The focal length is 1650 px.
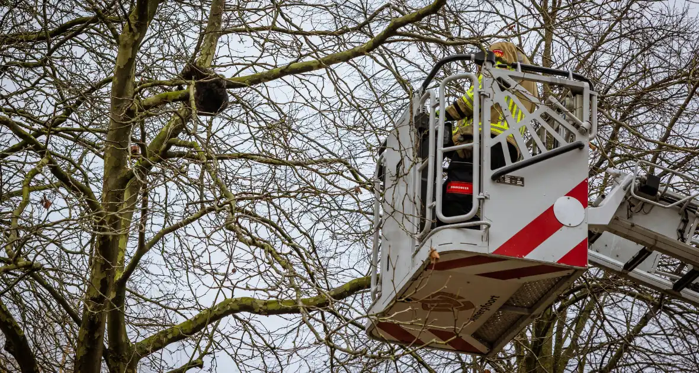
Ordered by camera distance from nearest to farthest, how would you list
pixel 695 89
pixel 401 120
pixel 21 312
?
pixel 401 120
pixel 21 312
pixel 695 89

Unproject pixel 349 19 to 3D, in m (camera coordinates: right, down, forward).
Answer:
(0.00, -1.72, 16.95)

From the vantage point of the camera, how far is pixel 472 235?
1068 cm

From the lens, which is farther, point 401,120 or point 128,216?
point 128,216

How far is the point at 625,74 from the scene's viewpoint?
20.2 metres

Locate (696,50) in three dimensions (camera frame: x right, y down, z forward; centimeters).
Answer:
(412, -162, 1964)

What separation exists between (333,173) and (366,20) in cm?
282

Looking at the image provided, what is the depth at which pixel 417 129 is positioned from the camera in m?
12.5

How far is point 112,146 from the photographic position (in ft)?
46.3

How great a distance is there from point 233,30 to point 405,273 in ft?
17.4

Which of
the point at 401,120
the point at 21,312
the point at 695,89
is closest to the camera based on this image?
the point at 401,120

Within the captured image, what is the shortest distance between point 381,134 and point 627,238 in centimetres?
463

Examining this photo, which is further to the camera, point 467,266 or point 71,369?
point 71,369

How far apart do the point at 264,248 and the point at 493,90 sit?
195 cm

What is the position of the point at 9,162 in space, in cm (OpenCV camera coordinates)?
(-352, -25, 1712)

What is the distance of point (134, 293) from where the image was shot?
17.3 metres

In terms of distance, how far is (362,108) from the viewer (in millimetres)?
15734

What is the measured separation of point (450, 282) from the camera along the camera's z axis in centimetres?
1178

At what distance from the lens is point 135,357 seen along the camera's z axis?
16875mm

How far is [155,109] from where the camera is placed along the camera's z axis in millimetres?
15859

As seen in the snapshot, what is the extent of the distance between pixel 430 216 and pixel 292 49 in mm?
5001

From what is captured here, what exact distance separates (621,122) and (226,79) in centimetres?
468
